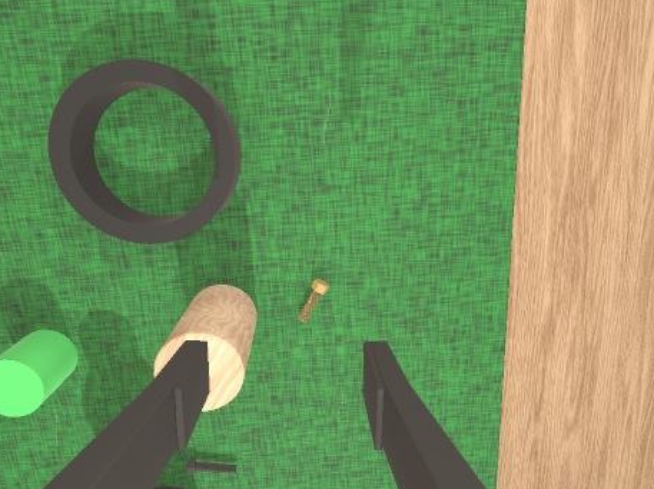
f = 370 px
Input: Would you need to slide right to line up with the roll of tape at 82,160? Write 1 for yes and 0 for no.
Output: 0
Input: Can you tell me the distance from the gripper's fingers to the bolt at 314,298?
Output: Estimated at 8.9 centimetres.
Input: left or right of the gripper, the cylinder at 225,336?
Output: My answer: left.
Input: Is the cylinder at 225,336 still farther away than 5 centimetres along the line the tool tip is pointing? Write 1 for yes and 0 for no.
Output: 0
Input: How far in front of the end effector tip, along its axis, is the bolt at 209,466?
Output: About 9.0 centimetres along the axis.
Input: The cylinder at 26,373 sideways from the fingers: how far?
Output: 15.3 centimetres to the left to line up with the cylinder at 26,373.
